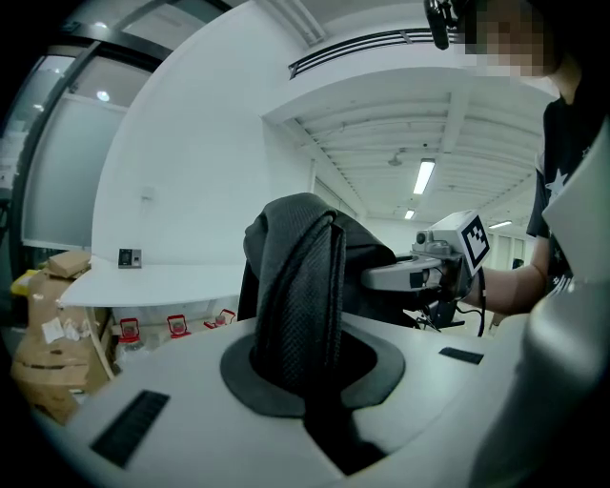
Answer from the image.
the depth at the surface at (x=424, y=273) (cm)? I'd estimate 14.0 cm.
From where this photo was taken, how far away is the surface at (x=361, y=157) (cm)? Somewhere near 226.4 cm.
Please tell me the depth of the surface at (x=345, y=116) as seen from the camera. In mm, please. It's 1425 mm away.
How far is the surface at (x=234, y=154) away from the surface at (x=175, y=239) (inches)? About 36.6 in apart.
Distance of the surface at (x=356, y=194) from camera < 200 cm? No.
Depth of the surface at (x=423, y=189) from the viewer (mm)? I'd estimate 2158 mm.
